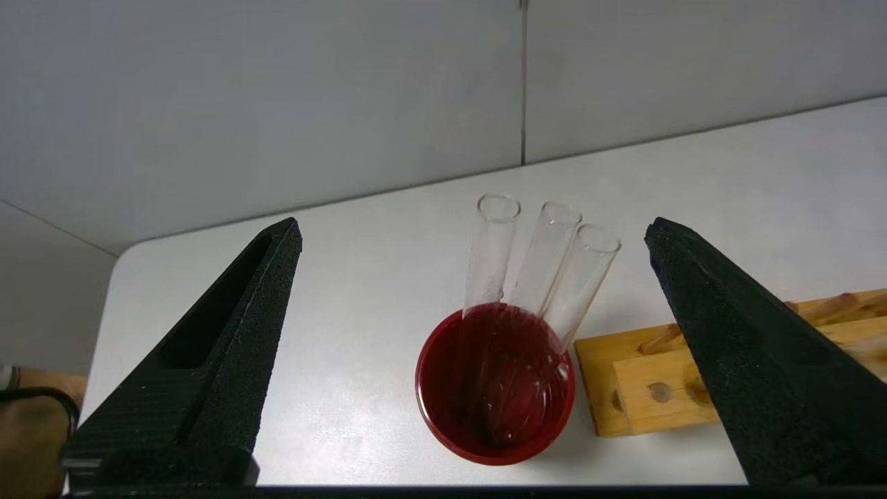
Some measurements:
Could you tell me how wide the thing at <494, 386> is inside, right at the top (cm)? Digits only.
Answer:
7.3
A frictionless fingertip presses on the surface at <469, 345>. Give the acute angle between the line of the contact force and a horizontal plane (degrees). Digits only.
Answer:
24
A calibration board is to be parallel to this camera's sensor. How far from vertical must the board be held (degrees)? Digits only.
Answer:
64
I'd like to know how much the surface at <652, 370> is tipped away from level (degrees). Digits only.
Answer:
3
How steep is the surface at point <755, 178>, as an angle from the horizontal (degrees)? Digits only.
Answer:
0
